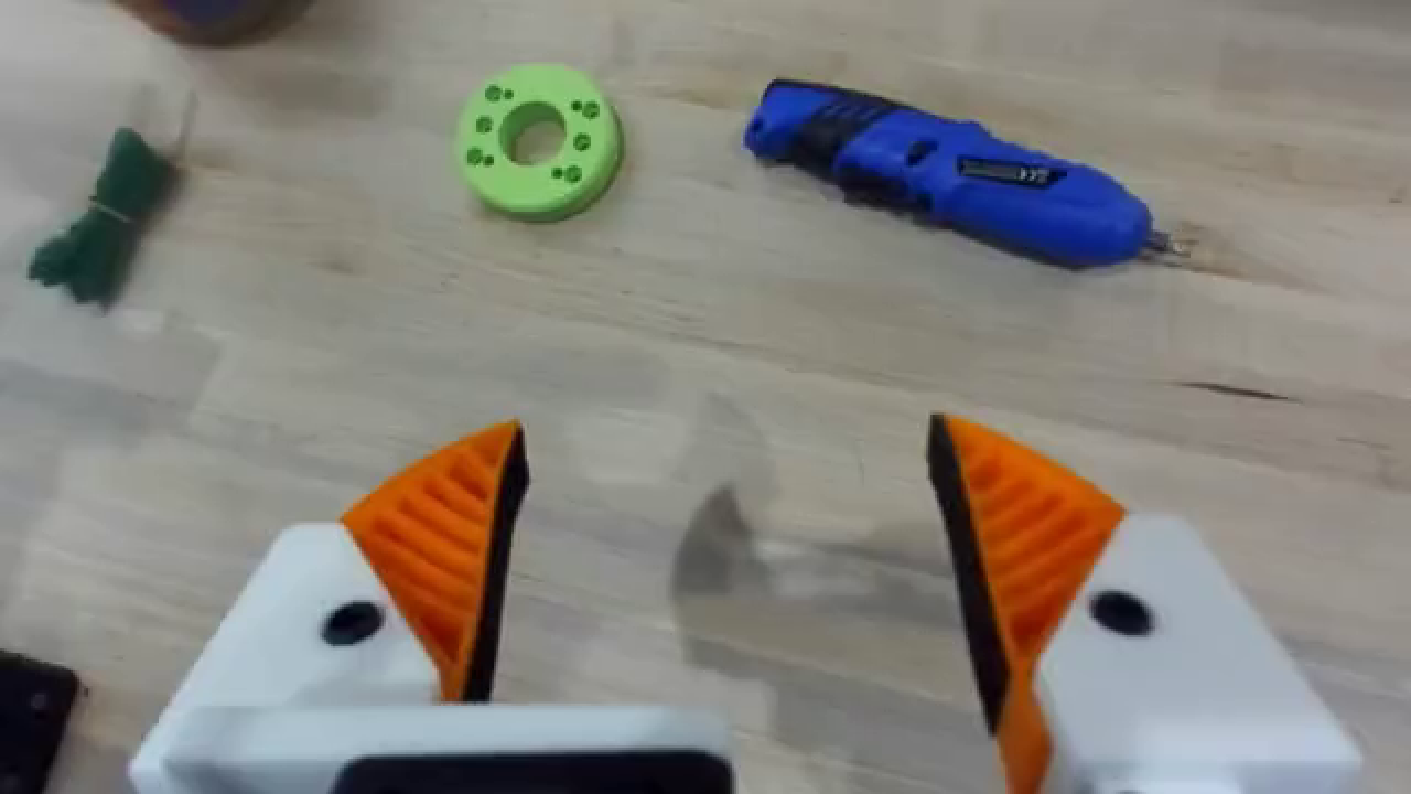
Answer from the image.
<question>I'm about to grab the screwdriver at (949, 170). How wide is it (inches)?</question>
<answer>2.0in</answer>
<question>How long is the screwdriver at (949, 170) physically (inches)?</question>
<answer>8.7in</answer>
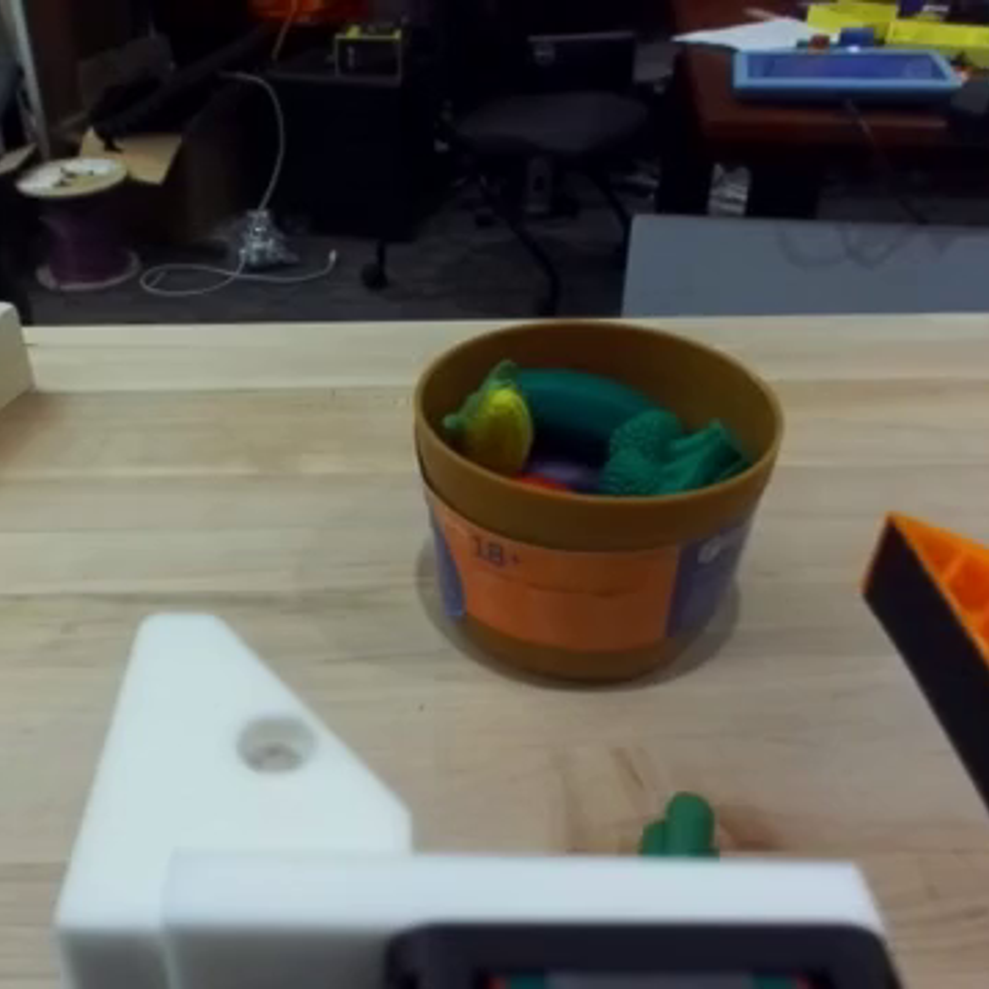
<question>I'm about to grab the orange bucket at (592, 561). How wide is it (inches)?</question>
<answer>4.7in</answer>
